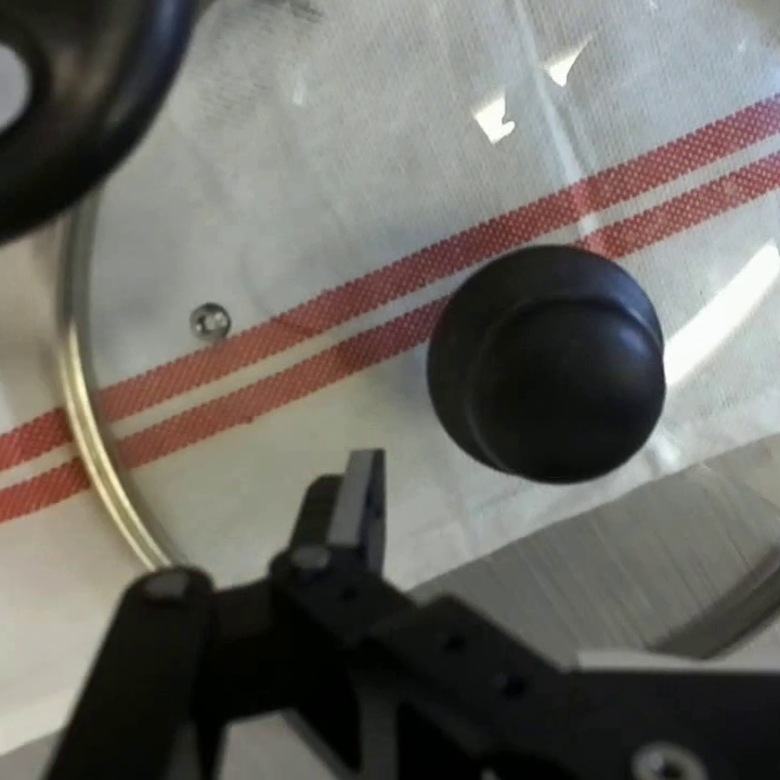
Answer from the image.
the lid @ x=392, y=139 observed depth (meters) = 0.21
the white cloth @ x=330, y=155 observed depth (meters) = 0.21
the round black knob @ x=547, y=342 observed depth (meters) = 0.17
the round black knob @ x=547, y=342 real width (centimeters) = 6
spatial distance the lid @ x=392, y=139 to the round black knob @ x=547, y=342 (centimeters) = 8
